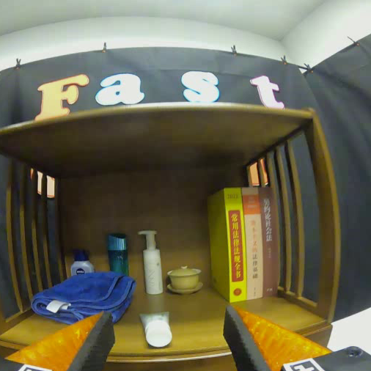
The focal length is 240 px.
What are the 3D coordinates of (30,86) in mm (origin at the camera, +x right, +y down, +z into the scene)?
(-890, -727, 1105)

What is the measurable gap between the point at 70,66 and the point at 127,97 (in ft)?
1.66

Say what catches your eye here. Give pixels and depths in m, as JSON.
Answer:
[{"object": "tube", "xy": [156, 329], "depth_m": 0.279}, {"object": "lidded cup", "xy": [184, 278], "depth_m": 0.541}, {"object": "blue towel", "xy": [83, 297], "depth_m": 0.356}, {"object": "countertop", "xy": [196, 329], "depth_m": 0.322}]

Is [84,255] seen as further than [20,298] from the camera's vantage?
Yes

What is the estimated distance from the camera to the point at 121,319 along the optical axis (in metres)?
0.37

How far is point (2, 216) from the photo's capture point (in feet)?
2.73

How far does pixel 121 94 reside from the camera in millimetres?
1206

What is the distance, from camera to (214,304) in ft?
1.48

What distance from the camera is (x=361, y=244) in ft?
3.63

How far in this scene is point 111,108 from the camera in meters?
0.35

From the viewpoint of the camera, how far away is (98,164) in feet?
1.94

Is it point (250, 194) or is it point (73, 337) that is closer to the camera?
point (73, 337)

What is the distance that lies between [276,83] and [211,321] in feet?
5.37

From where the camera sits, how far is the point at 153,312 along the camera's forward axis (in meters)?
0.41

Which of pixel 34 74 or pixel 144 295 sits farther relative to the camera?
pixel 34 74

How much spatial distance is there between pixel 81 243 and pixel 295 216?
0.56m

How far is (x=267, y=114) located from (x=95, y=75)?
4.055ft

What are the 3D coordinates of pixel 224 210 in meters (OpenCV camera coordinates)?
(0.085, 0.061, 0.514)
